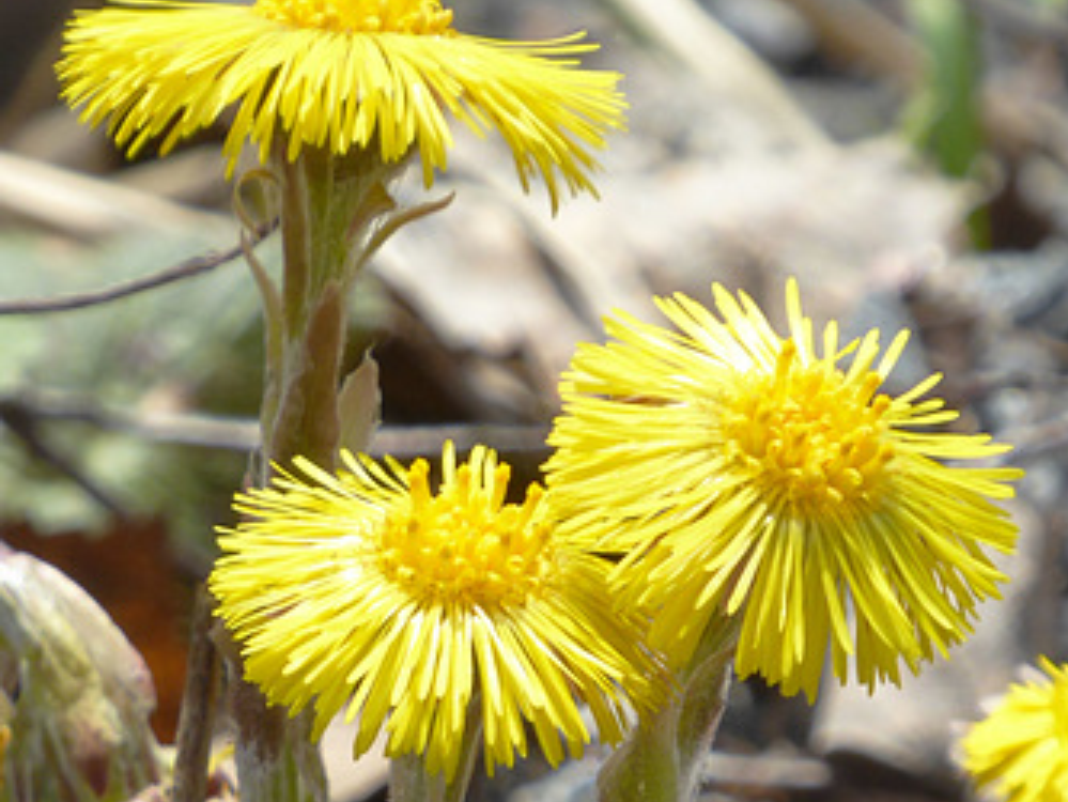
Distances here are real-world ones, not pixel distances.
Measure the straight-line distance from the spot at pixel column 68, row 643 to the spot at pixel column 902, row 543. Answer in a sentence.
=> distance from the spot at pixel column 68, row 643 to the spot at pixel column 902, row 543 is roughly 52mm
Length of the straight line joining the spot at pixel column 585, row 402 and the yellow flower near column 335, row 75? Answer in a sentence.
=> A straight line from the spot at pixel column 585, row 402 to the yellow flower near column 335, row 75 would be 22mm long.
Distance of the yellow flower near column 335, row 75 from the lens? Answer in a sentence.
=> The yellow flower near column 335, row 75 lies at roughly 161mm from the camera.
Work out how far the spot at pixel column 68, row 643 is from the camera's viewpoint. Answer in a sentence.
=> The estimated depth of the spot at pixel column 68, row 643 from the camera is 182mm.
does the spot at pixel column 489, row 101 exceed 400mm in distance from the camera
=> no
